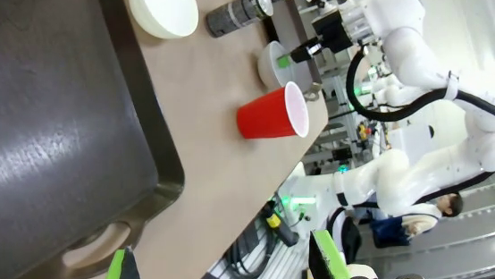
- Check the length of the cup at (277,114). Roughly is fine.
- 13 centimeters
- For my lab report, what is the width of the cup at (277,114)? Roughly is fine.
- 8 centimeters
